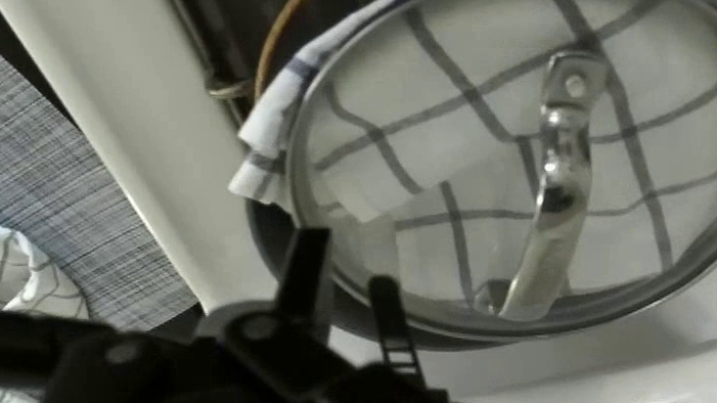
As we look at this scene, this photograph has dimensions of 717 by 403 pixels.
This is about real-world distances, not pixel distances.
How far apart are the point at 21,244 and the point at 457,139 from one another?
50.5 cm

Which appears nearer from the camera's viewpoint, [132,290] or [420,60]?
[420,60]

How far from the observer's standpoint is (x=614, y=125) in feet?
0.769

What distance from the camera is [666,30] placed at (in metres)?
0.218

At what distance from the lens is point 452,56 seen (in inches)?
8.98

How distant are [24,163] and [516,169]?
1.580 ft

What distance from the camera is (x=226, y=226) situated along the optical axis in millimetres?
448

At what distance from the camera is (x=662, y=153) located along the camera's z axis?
24.2 cm

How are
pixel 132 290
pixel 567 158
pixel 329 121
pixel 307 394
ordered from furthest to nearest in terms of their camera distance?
pixel 132 290
pixel 329 121
pixel 567 158
pixel 307 394

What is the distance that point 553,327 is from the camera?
296 millimetres

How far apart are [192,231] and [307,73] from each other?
23.4 cm

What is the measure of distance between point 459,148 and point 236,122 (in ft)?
0.608

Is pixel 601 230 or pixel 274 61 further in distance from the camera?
pixel 274 61

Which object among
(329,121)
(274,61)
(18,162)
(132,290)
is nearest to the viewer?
(329,121)

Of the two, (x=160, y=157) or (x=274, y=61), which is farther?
(x=160, y=157)

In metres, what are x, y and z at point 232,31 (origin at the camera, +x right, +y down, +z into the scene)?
(-0.063, -0.086, 0.383)

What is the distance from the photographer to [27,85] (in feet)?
1.904

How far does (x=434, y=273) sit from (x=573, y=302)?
5.8cm

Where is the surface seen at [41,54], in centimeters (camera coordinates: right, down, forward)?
(-15.4, -7.2, 37.3)

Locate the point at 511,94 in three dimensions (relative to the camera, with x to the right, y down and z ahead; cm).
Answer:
(4.9, -3.4, 23.5)

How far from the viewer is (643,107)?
0.756 feet

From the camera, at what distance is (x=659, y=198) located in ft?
0.836

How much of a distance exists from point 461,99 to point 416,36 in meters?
0.027
